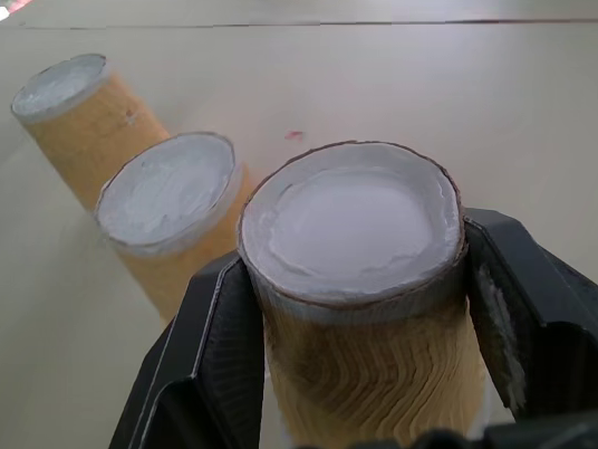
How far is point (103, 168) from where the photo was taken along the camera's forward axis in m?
0.24

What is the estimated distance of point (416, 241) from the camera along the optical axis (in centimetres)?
8.0

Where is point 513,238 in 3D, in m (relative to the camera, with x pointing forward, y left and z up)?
(0.072, -0.036, -0.002)

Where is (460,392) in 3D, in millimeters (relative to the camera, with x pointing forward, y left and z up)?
(93, -35, -36)

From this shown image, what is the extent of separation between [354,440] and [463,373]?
0.088ft

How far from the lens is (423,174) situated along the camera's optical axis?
9.4 centimetres

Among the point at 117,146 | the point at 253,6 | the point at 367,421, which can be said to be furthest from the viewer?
the point at 253,6

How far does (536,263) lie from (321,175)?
0.167ft

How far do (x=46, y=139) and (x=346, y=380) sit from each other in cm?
21.3

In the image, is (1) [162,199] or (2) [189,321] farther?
(1) [162,199]

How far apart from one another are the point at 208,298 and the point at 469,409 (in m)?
0.07

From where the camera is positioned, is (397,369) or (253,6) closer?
(397,369)

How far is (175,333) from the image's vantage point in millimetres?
69

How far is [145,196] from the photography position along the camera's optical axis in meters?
0.15

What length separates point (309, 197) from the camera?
0.322 ft

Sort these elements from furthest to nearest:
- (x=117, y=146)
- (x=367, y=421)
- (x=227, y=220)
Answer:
(x=117, y=146) > (x=227, y=220) > (x=367, y=421)

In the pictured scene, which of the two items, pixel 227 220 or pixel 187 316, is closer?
pixel 187 316

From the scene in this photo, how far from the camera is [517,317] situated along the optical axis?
0.06 meters

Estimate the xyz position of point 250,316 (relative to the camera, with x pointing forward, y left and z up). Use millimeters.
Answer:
(90, 10, -19)

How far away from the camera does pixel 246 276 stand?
0.09 meters

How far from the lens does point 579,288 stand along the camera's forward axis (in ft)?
0.20

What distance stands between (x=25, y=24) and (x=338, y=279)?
0.63 m
